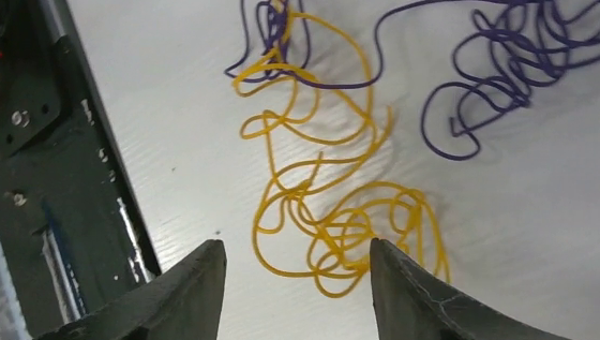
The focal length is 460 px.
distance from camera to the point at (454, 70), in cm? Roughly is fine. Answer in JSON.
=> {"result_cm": 20}
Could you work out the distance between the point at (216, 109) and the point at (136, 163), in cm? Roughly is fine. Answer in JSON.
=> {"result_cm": 6}
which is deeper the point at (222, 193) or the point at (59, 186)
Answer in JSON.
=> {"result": "point at (59, 186)"}
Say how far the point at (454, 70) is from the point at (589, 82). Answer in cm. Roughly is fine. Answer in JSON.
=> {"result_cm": 5}
